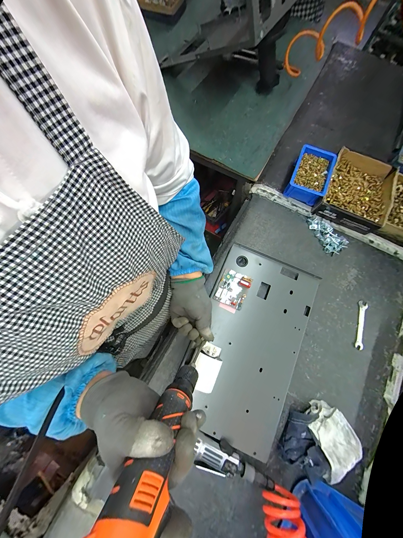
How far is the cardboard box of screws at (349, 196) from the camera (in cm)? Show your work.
Edge pixels: (372, 158), (345, 227)
True size parallel to the image plane ≈ 20.0 cm
Size in pixels = √((372 − 345)² + (227 − 158)²) = 74 px
Focal length ≈ 190 px
Depth = focal length × true size / size in pixels = 190 × 20.0 / 74 = 51.4 cm
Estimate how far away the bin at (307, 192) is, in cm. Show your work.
Edge pixels: (323, 149), (301, 202)
True size parallel to the image plane ≈ 16.3 cm
Size in pixels = √((323 − 301)² + (202 − 149)²) = 57 px
Depth = focal length × true size / size in pixels = 190 × 16.3 / 57 = 54.3 cm
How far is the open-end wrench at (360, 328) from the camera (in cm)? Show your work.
Edge pixels: (363, 301), (358, 350)
True size parallel to the image plane ≈ 12.3 cm
Size in pixels = √((363 − 358)² + (350 − 301)²) = 49 px
Depth = focal length × true size / size in pixels = 190 × 12.3 / 49 = 47.7 cm
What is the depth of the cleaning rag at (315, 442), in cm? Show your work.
Edge pixels: (288, 414), (354, 467)
True size parallel to the image plane ≈ 17.4 cm
Size in pixels = √((354 − 288)² + (467 − 414)²) = 85 px
Depth = focal length × true size / size in pixels = 190 × 17.4 / 85 = 38.9 cm
